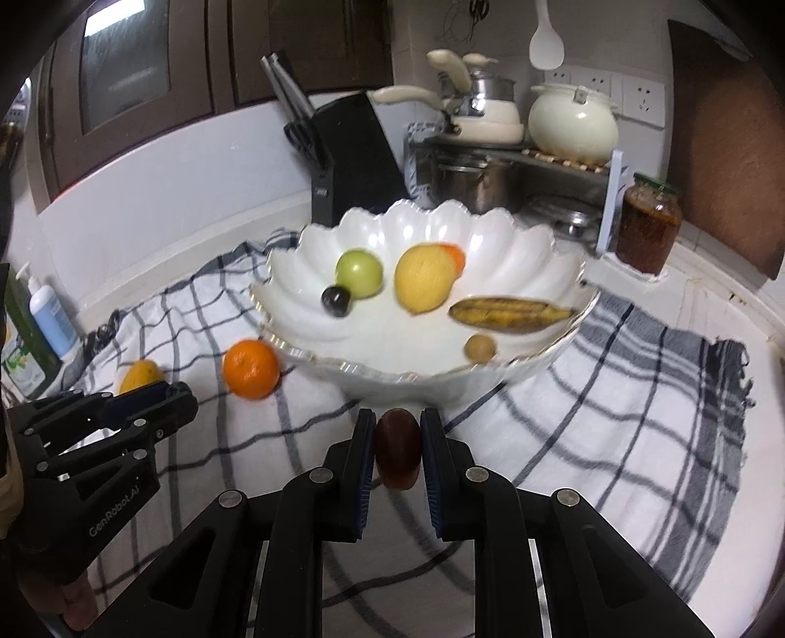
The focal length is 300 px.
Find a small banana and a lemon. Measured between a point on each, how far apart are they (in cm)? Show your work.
Small banana: at (519, 315), depth ≈ 22.1 cm
Lemon: at (426, 269), depth ≈ 24.9 cm
Offset in the image plane ≈ 8.1 cm
Depth offset = 24.9 - 22.1 = 2.8 cm
Distance = √(offset in the image plane² + depth offset²) = √(8.1² + 2.8²) = 8.6 cm
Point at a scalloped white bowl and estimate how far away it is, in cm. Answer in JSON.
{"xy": [385, 355], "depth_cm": 24.2}
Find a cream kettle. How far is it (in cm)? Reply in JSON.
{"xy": [570, 120], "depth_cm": 30.6}
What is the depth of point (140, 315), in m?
0.31
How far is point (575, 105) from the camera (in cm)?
28.8
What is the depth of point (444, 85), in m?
0.41
